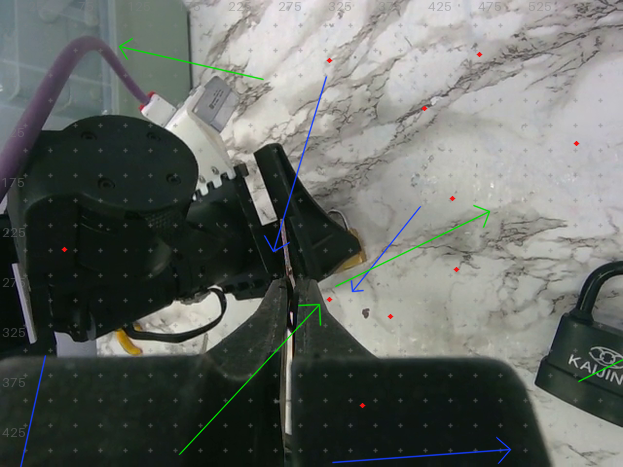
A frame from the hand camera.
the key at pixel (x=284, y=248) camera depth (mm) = 260
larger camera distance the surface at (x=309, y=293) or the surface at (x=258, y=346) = surface at (x=309, y=293)
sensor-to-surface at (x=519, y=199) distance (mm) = 260
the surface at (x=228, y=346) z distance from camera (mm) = 81
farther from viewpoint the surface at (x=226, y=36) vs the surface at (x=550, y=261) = surface at (x=226, y=36)
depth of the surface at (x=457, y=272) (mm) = 290
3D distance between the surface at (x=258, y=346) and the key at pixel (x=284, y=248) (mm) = 180
